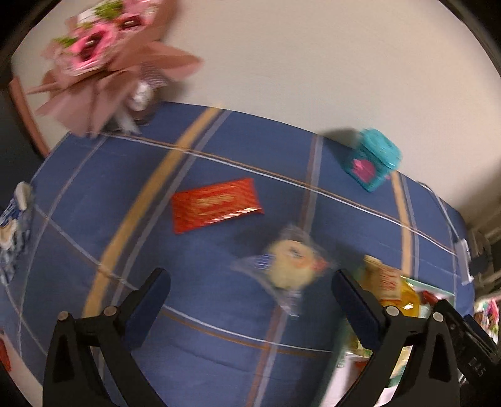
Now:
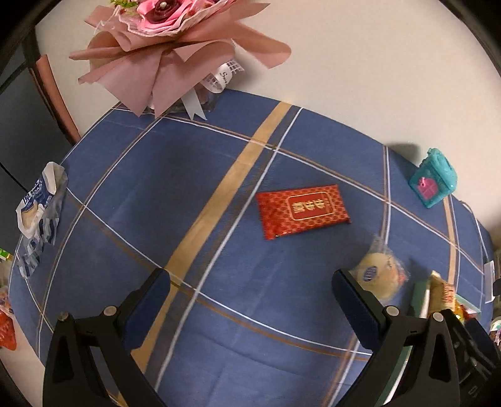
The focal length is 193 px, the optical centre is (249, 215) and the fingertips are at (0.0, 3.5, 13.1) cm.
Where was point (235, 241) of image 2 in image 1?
[150, 237]
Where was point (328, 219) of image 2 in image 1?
[236, 212]
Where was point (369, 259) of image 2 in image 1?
[269, 247]
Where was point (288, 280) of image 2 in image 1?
[194, 270]
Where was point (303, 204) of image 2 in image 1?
[210, 200]
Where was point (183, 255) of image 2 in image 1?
[112, 252]
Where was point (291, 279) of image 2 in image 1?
[197, 269]
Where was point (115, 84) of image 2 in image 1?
[61, 114]
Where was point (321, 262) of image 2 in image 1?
[227, 252]
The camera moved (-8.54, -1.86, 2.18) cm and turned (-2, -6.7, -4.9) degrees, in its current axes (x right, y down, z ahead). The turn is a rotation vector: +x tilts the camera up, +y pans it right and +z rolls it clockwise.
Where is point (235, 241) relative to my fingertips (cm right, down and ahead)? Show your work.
Same point in image 1: (150, 237)
Lens distortion: too large to triangulate
Depth by eye ≈ 21.5 cm
Right of the camera = (x − centre x) × depth / focal length = (235 − 249) × 21.5 / 193 = -1.6 cm
Down from the camera = (y − centre y) × depth / focal length = (241 − 215) × 21.5 / 193 = 2.9 cm
From the fingertips = (right, down, depth) − fingertips = (-1.6, 2.9, 21.5) − (0.0, 3.5, 13.1) = (-1.6, -0.6, 8.4) cm
Between the fingers? no
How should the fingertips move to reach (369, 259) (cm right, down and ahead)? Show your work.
Same point in image 1: (269, 247)
Lens distortion: too large to triangulate
Depth by eye ≈ 17.1 cm
Right of the camera ≈ 12.6 cm
Down from the camera ≈ 4.7 cm
From the fingertips = (right, down, depth) − fingertips = (12.6, 4.7, 17.1) − (0.0, 3.5, 13.1) = (12.6, 1.2, 4.0) cm
Between the fingers? no
